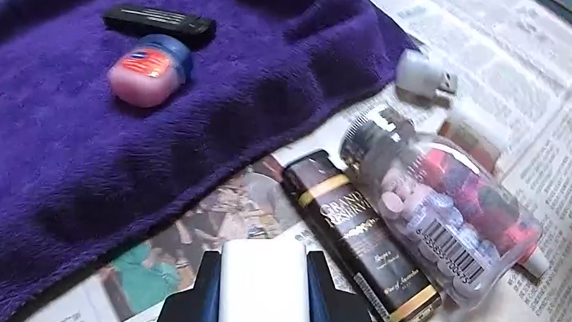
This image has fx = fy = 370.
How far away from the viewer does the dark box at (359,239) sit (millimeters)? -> About 130 millimeters.
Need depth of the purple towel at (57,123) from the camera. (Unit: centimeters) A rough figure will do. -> About 17 centimeters.
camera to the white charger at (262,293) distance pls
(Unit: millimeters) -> About 98 millimeters.
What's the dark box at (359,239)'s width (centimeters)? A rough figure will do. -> About 2 centimeters.
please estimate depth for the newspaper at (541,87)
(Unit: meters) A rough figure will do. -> About 0.21 meters.
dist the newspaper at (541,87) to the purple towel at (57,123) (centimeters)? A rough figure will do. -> About 32 centimeters.
